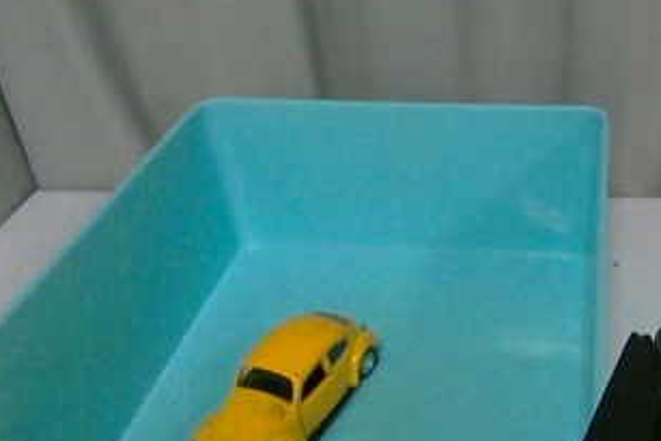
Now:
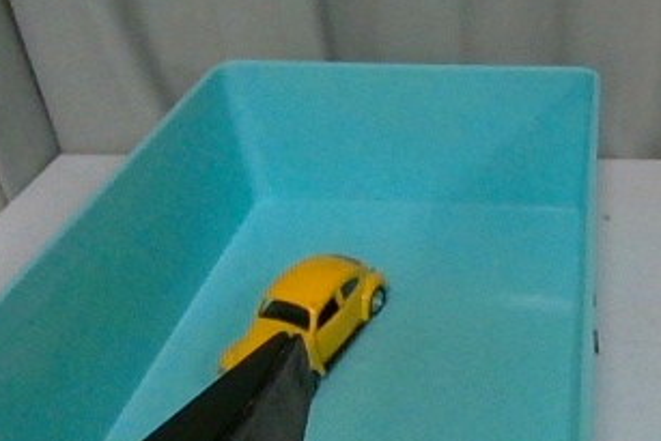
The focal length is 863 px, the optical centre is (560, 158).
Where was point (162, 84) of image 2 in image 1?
[143, 117]
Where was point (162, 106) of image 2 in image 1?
[143, 142]
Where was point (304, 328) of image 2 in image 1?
[286, 399]
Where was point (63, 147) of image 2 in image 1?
[39, 182]
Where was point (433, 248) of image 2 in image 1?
[430, 298]
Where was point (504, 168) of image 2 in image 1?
[507, 212]
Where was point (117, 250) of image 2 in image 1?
[82, 313]
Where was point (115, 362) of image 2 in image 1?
[79, 437]
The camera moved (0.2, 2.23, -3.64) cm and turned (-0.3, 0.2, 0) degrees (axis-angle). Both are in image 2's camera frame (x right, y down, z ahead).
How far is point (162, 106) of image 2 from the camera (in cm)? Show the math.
Same point in image 1: (143, 142)
Lens distortion: small
Corrected for the turn = (143, 142) rotated by (0.3, -0.2, 0) degrees = (139, 137)
Parallax in y = 137 - 106 = 31 px
Pixels from centre = 137 - 158 = -21 px
Depth = (focal length × move down - pixels from centre × move ahead) / parallax = (863 × 2.23 - (-21) × (-3.64)) / 31 = (1924.49 - 76.44) / 31 = 1848.05 / 31 = 59.6 cm
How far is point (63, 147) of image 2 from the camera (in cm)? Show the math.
Same point in image 1: (39, 182)
Lens distortion: too large to triangulate
Estimated depth ≈ 61.1 cm
